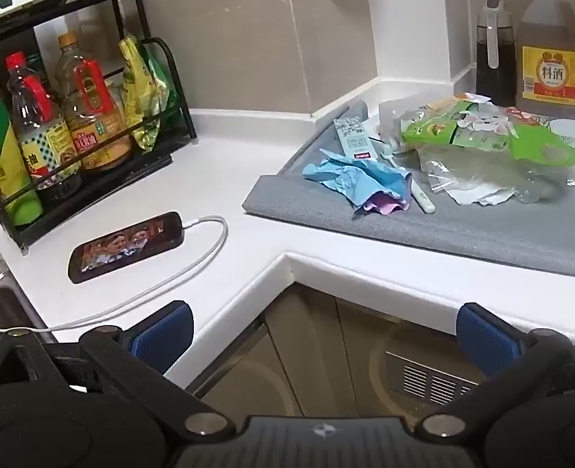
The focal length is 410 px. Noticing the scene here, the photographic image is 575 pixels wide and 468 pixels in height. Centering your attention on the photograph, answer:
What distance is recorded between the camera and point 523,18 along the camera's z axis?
1.750 ft

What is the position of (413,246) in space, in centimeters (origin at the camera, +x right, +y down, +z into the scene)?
(12.5, 1.4, 39.3)

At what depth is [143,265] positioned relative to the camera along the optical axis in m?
0.469

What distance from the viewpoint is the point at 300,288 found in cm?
47.4

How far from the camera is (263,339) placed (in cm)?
44.9

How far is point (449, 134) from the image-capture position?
422 millimetres

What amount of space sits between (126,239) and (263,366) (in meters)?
0.238

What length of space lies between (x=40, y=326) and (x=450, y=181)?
1.731ft

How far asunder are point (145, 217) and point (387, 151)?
1.185 feet

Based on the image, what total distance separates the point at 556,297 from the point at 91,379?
1.131 ft

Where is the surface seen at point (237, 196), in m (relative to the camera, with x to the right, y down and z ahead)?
(-0.070, -0.052, 0.560)

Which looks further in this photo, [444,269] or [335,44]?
[335,44]

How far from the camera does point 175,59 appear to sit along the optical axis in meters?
0.723

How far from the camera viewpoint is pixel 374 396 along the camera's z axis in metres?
0.543

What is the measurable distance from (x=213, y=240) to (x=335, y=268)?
16.0 centimetres

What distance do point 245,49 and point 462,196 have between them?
41.0cm

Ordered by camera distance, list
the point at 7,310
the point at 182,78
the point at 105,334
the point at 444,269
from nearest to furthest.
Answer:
the point at 105,334
the point at 444,269
the point at 7,310
the point at 182,78

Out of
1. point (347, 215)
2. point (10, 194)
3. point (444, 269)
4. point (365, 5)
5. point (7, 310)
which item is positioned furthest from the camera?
point (365, 5)

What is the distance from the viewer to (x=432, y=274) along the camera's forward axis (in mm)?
357

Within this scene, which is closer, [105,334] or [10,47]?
[105,334]

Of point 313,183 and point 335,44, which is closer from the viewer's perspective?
point 313,183

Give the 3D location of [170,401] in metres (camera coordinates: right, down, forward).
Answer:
(-0.022, 0.031, 0.069)

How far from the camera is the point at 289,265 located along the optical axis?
436 millimetres
